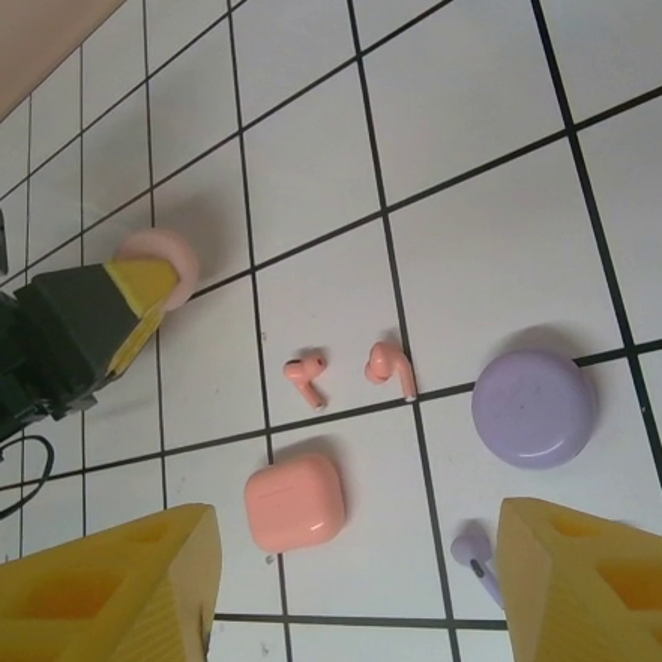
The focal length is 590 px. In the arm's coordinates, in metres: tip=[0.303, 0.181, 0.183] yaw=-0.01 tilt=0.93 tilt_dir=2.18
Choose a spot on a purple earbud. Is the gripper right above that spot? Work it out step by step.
Purple earbud: pixel (470, 548)
Going straight down, the gripper lands at: (633, 486)
Gap right in the image ≈ -0.068 m
Gap up in the image ≈ -0.026 m
Image right, in the arm's axes = (cos(yaw), sin(yaw)) = (cos(-0.01), sin(-0.01)) = (1.000, -0.010)
Image up, in the arm's axes = (-sin(yaw), cos(yaw)) = (0.010, 1.000)
Move = gap right * image right + gap up * image up = -0.068 * (1.000, -0.010) + (-0.026) * (0.010, 1.000) = (-0.068, -0.025) m
Goal = tip + move = (0.303, 0.181) + (-0.068, -0.025) = (0.235, 0.156) m
Distance to move = sqrt((-0.068)^2 + (-0.025)^2) = 0.072 m
Lined up (within 0.02 m)? 0.072 >= 0.02, so no
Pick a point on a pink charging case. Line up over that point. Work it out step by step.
Pink charging case: pixel (293, 499)
Going straight down, the gripper lands at: (633, 486)
Gap right in the image ≈ -0.157 m
Gap up in the image ≈ -0.006 m
Image right, in the arm's axes = (cos(yaw), sin(yaw)) = (cos(-0.01), sin(-0.01)) = (1.000, -0.010)
Image up, in the arm's axes = (-sin(yaw), cos(yaw)) = (0.010, 1.000)
Move = gap right * image right + gap up * image up = -0.157 * (1.000, -0.010) + (-0.006) * (0.010, 1.000) = (-0.157, -0.004) m
Goal = tip + move = (0.303, 0.181) + (-0.157, -0.004) = (0.146, 0.177) m
Distance to move = sqrt((-0.157)^2 + (-0.004)^2) = 0.157 m
Lined up already (within 0.02 m)? 0.157 >= 0.02, so no
